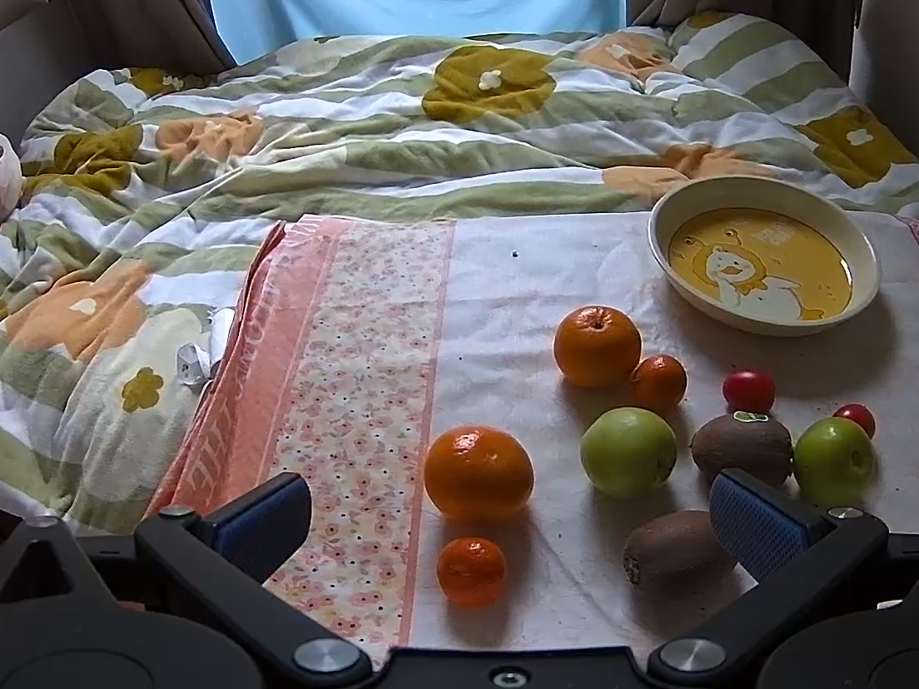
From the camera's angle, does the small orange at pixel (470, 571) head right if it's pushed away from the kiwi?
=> no
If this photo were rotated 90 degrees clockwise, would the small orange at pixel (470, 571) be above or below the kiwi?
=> above
